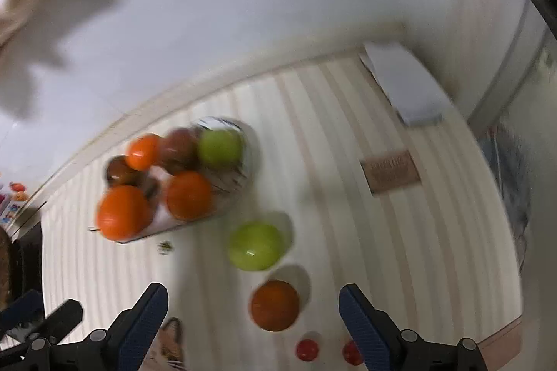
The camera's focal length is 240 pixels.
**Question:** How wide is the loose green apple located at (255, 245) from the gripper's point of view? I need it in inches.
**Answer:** 2.2 inches.

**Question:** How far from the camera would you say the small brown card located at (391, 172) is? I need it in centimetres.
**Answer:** 25.5 centimetres.

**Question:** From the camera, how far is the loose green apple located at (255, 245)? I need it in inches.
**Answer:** 9.6 inches.

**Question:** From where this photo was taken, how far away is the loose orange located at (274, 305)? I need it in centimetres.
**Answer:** 22.3 centimetres.

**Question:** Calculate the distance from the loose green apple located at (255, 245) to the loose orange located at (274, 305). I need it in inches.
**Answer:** 2.5 inches.

